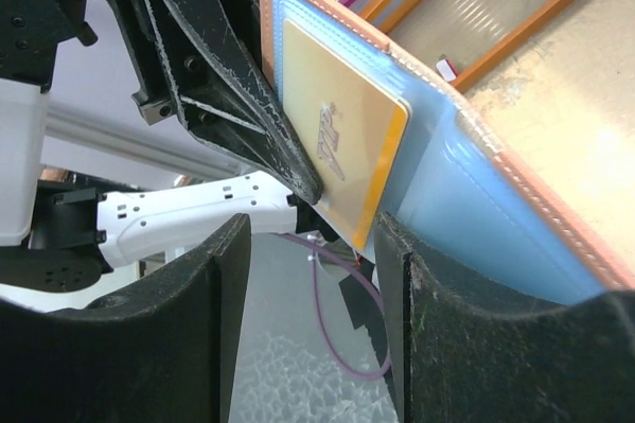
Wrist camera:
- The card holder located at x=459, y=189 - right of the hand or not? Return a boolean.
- true
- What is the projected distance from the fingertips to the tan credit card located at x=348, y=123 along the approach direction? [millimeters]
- about 16 millimeters
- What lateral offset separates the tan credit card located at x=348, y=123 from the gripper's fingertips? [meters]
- right by 0.012 meters
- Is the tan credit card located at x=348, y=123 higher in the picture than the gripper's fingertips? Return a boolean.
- true
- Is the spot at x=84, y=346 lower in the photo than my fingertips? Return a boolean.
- true
